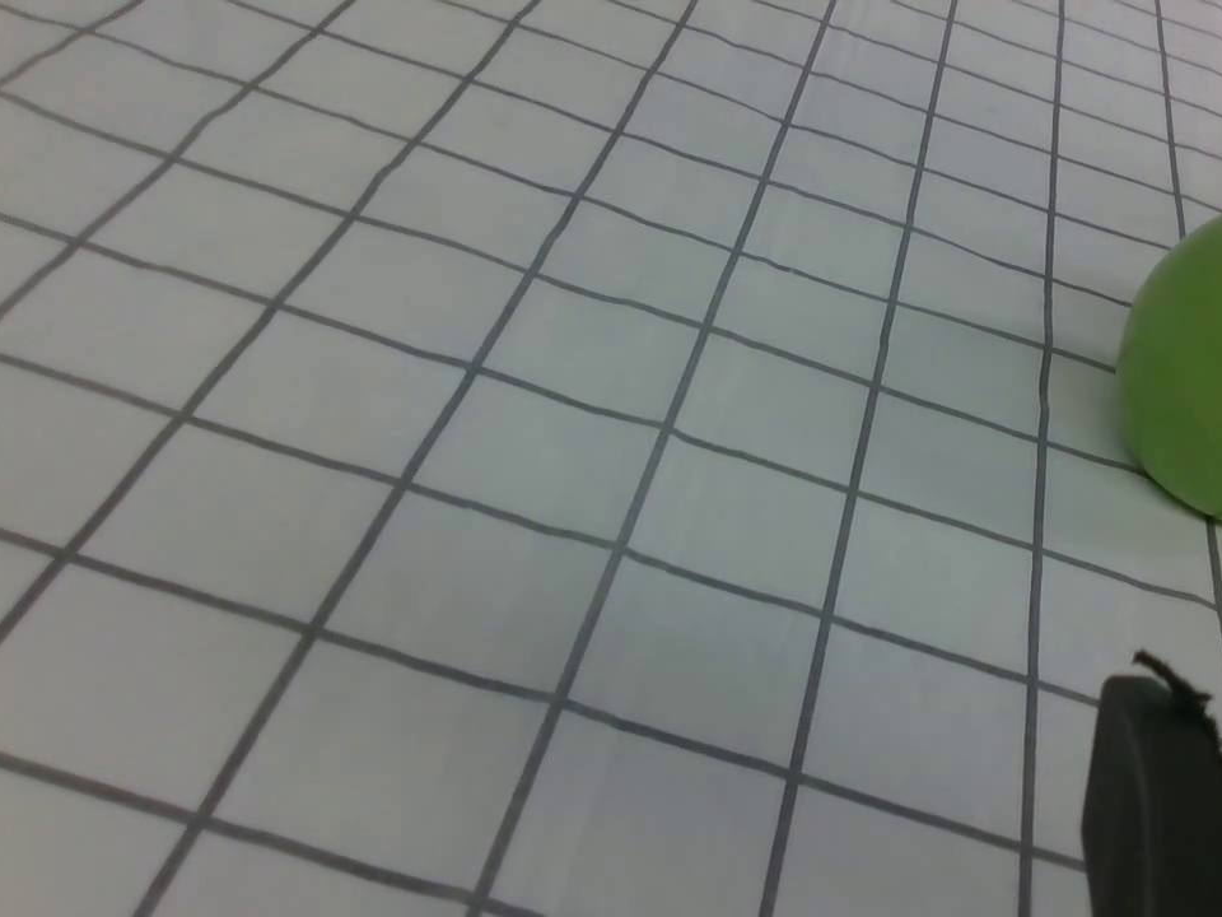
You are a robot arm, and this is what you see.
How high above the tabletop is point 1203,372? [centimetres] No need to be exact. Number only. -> 4
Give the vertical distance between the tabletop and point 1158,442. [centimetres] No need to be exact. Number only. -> 2
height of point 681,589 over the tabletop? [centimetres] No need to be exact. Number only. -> 0
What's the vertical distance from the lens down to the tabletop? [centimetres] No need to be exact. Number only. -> 20
